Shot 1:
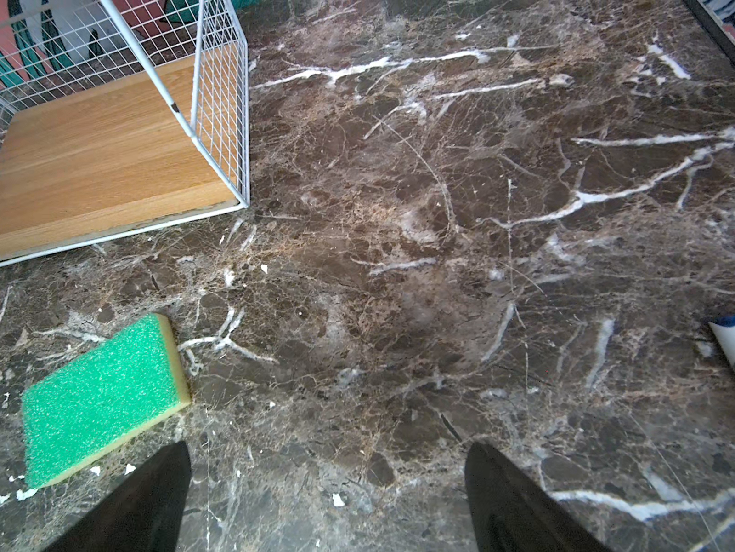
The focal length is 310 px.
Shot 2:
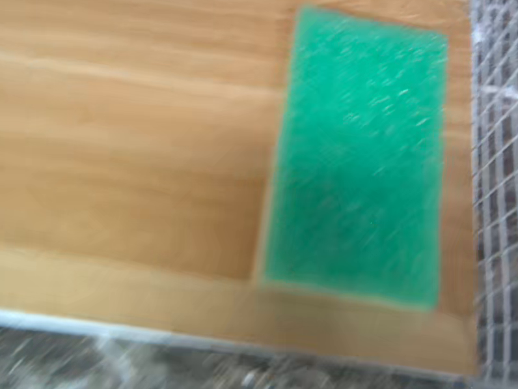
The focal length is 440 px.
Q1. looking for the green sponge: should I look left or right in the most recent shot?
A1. right

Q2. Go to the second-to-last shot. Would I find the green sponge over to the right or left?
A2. left

